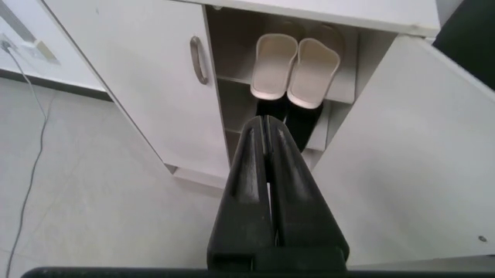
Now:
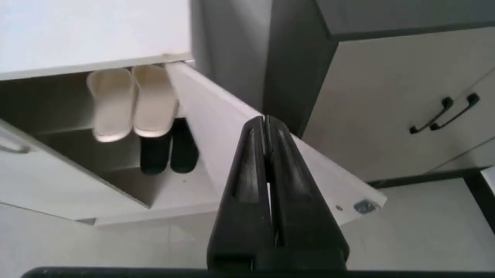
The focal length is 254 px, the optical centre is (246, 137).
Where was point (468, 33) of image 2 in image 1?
out of view
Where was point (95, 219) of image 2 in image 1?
[176, 168]
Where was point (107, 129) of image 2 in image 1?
[264, 87]
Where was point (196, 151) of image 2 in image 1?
[305, 139]
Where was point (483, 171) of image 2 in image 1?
out of view
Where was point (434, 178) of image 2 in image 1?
out of view
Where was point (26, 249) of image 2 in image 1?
[113, 173]
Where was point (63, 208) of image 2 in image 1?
[169, 148]
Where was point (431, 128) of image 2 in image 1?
out of view
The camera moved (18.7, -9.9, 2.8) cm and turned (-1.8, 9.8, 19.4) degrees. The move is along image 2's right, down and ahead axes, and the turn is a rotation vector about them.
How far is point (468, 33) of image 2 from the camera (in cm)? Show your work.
Same point in image 1: out of view, so can't triangulate
Depth ≈ 33.6 cm
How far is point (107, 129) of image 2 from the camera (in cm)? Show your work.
Same point in image 1: (264, 87)
Lens distortion: small
Corrected for the turn = (264, 87) rotated by (1.8, -9.8, -19.4) degrees = (202, 83)
Shift in x = 202 − 107 = 95 px
Pixels from centre = 202 − 246 = -44 px
Depth = (focal length × move right − pixels from centre × move ahead) / shift = (254 × 18.7 − (-44) × 2.8) / 95 = (4749.8 − (-123.2)) / 95 = 4873 / 95 = 51.3 cm
